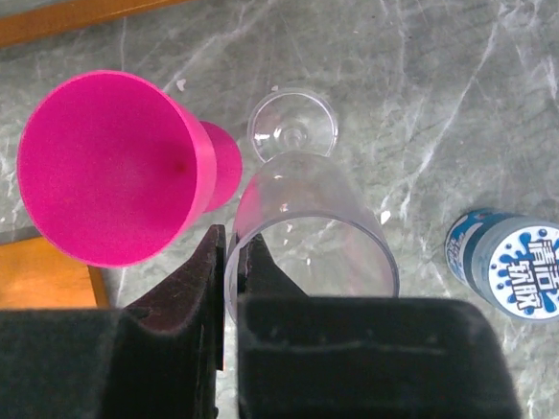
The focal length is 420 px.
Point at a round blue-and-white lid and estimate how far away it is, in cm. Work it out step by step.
Location: (539, 275)
Opposite edges: (538, 225), (538, 319)
Apparent size = 319 − 225 = 94 px
True size ≈ 5.8 cm
Depth = focal length × true size ÷ apparent size = 420 × 5.8 ÷ 94 = 25.9 cm
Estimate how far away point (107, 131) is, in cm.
23.0
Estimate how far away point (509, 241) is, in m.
0.25
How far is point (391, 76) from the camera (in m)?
0.32
